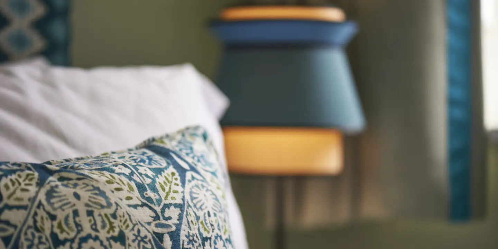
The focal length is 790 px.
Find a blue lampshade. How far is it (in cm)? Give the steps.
Location: (288, 74)
Edge pixels: (222, 58), (356, 94)
Apparent size = sqrt((356 - 222)^2 + (94 - 58)^2) = 139 px
Real size: about 27.0 cm
Distance = focal length * real size / apparent size = 790 * 27.0 / 139 = 153.5 cm
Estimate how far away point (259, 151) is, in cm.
158.6
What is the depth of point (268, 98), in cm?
152.8
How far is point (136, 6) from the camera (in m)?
1.66
